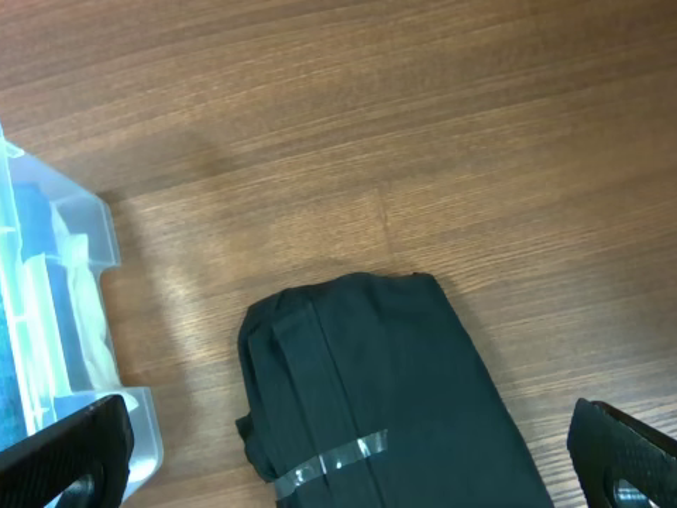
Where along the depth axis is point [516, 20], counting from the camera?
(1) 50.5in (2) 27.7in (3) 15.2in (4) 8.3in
(3)
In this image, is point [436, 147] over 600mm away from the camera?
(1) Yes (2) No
(2)
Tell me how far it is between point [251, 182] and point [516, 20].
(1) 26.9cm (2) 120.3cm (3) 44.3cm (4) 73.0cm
(1)
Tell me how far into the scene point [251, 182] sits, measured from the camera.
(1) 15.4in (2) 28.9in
(1)
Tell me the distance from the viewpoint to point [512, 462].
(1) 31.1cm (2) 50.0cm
(1)
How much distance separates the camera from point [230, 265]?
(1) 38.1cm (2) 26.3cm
(1)
